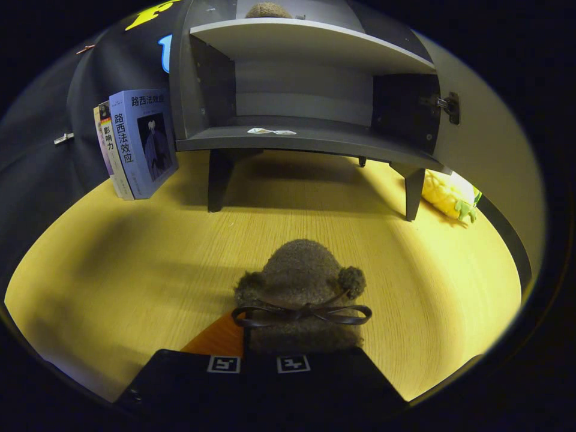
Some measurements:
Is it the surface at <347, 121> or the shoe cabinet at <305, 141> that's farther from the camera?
The surface at <347, 121>.
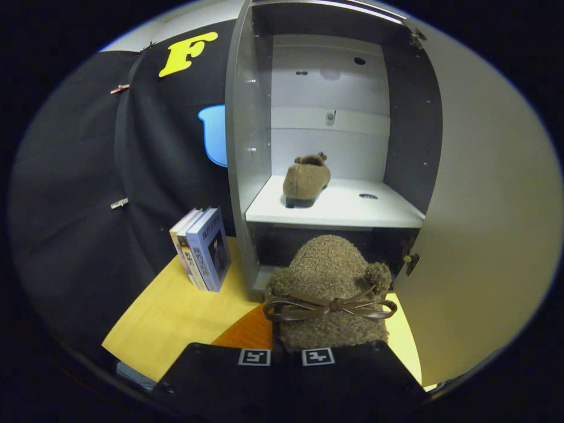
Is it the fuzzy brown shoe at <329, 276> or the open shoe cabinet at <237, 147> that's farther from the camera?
The open shoe cabinet.
